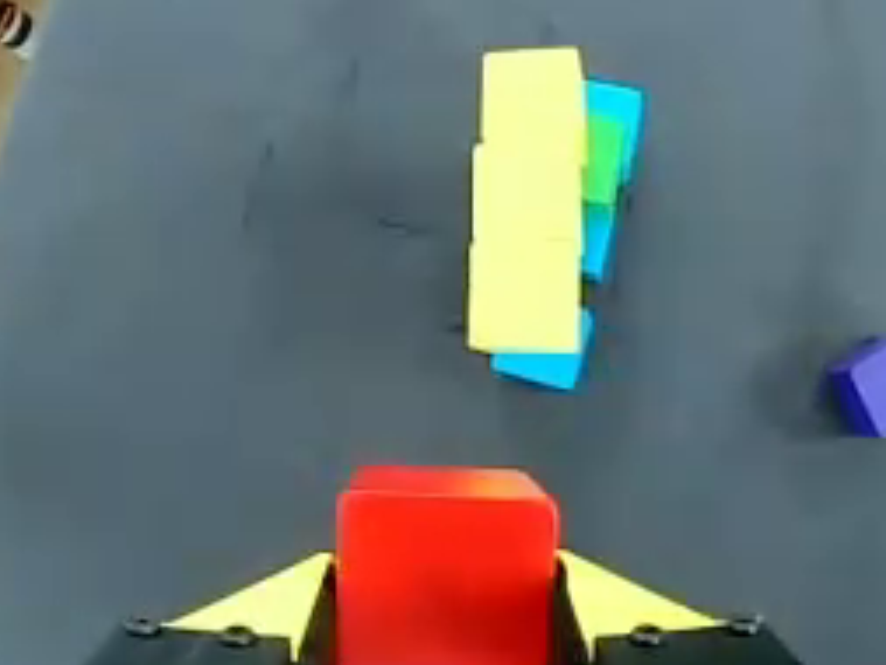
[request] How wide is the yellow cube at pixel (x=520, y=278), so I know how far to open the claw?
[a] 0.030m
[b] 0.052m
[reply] a
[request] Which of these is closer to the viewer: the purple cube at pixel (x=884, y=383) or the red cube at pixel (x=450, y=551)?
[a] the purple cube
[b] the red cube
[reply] b
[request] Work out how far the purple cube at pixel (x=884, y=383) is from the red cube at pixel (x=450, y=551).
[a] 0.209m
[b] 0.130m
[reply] a
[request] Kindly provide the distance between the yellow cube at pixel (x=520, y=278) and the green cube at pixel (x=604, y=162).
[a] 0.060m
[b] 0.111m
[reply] a
